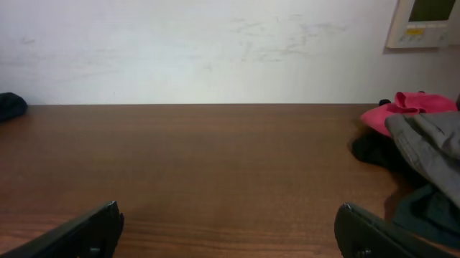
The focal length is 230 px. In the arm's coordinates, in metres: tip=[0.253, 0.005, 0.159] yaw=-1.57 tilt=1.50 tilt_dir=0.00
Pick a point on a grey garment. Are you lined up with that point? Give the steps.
Grey garment: at (425, 132)
Where the gripper would land if it went straight down: below the picture
Offset right in the picture ≈ 0.292 m
Offset up in the picture ≈ 0.235 m
Picture right, in the arm's axes = (cos(yaw), sin(yaw)) = (cos(-1.57), sin(-1.57)) = (0.001, -1.000)
Picture up, in the arm's axes = (-sin(yaw), cos(yaw)) = (1.000, 0.001)
Move = offset right × picture right + offset up × picture up = 0.292 × (0.001, -1.000) + 0.235 × (1.000, 0.001) = (0.235, -0.292) m
Goal = tip + move = (0.253, 0.005) + (0.235, -0.292) = (0.488, -0.287) m
Distance to move = √(0.235² + (-0.292)²) = 0.375 m
Lined up (within 0.02 m)? 0.375 ≥ 0.02, so no
